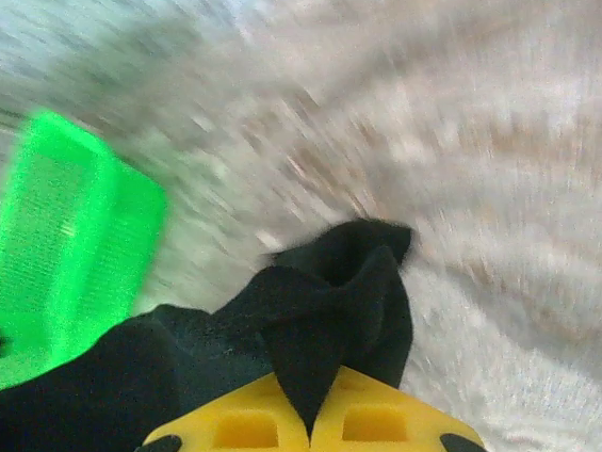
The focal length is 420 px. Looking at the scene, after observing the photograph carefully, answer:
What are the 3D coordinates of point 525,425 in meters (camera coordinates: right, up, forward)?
(0.142, -0.126, 0.257)

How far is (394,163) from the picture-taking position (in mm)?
335

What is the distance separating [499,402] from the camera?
0.267m

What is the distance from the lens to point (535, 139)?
27.5 cm

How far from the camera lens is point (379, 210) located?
338mm

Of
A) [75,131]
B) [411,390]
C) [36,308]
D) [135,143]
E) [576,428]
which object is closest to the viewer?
[576,428]

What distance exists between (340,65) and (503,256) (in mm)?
219

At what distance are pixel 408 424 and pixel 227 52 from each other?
0.482 m

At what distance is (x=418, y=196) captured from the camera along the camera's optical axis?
0.319 meters

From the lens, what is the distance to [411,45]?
33.8 cm

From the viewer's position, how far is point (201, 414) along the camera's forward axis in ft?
0.231

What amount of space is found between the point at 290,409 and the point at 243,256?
13.97 inches

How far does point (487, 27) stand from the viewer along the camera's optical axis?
303mm

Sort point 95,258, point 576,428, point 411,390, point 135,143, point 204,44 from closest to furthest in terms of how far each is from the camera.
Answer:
point 576,428 < point 411,390 < point 95,258 < point 204,44 < point 135,143

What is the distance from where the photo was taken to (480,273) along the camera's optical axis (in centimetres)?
28.5

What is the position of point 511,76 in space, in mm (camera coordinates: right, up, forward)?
(147, 105, 289)

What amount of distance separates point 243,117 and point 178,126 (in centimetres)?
11.3

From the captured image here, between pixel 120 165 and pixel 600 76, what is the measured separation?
16.56 inches

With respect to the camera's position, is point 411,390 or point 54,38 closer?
point 411,390

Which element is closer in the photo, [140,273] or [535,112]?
[535,112]

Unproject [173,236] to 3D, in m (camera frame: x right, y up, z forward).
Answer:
(-0.152, -0.012, 0.496)

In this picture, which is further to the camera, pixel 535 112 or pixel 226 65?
pixel 226 65

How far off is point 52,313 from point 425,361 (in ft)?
1.949
